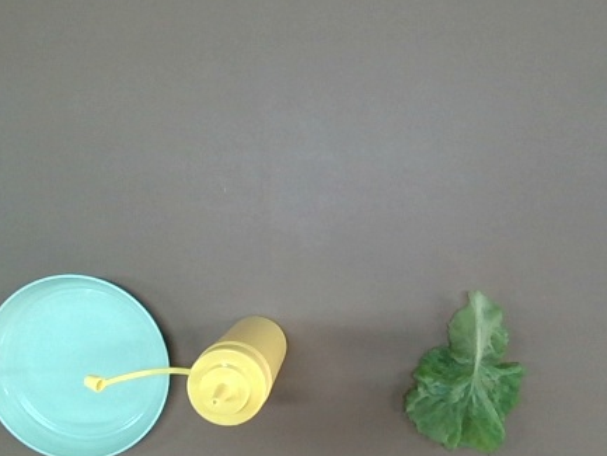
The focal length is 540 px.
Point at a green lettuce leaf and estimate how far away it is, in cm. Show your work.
Location: (461, 399)
Edges: (444, 445), (495, 305)
Span in the image = √((495 − 444)² + (445 − 305)²) = 149 px
True span ≈ 15.7 cm
Depth = focal length × true span / span in the image = 540 × 15.7 / 149 = 56.9 cm
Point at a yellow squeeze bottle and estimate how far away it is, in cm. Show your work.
Location: (233, 375)
Edges: (213, 343), (267, 398)
Span in the image = √((267 − 213)² + (398 − 343)²) = 77 px
True span ≈ 6.0 cm
Depth = focal length × true span / span in the image = 540 × 6.0 / 77 = 42.1 cm
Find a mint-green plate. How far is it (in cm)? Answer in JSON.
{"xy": [69, 326], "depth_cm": 57.3}
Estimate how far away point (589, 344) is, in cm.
57.5
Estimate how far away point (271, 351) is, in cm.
48.8
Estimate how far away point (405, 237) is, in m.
0.56
